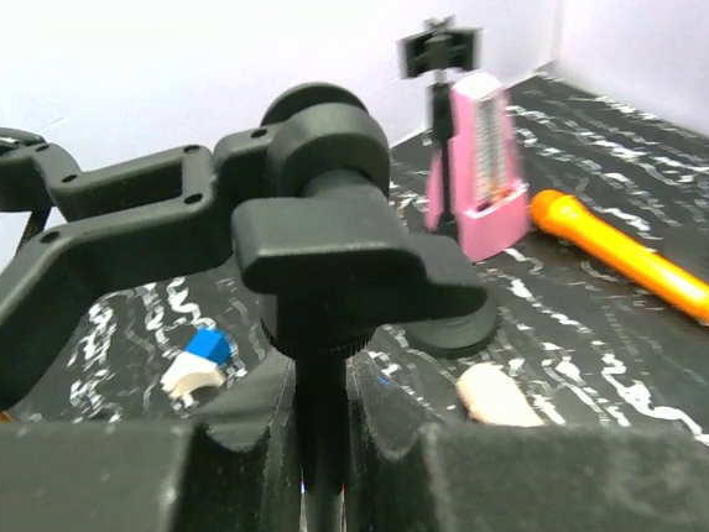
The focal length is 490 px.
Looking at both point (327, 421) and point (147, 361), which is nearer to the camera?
point (327, 421)

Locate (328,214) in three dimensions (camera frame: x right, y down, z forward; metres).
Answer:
(-0.004, -0.008, 0.076)

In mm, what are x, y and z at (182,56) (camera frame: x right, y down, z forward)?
(-204, -248, 566)

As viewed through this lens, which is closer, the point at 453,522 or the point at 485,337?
the point at 453,522

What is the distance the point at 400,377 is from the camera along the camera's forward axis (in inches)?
19.99

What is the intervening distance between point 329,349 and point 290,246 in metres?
0.032

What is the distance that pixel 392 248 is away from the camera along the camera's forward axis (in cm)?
7.4

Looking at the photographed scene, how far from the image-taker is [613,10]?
2.504ft

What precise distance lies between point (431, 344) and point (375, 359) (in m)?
0.062

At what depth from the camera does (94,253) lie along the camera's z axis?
0.091m

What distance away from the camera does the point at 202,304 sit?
62.3cm

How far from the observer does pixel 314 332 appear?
0.089 meters

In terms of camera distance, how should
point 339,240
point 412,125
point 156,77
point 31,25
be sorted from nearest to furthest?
point 339,240, point 31,25, point 156,77, point 412,125

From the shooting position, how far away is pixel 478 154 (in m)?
0.533

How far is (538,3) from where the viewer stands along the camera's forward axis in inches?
32.06

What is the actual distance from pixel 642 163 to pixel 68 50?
2.373 ft

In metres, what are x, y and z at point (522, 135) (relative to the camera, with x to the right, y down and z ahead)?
(0.260, -0.202, 0.768)

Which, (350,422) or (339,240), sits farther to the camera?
(350,422)

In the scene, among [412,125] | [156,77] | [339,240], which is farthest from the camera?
[412,125]

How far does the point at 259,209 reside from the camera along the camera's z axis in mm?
75

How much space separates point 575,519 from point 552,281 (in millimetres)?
572

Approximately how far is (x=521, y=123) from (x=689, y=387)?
479 mm
